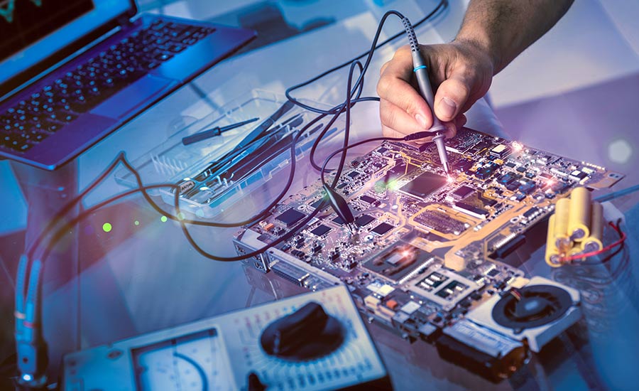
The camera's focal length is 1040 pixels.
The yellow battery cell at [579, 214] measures 1.5 centimeters across.
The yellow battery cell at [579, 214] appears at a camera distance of 79.6 centimeters.
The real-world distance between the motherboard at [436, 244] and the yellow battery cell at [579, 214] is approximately 11.4 centimeters.
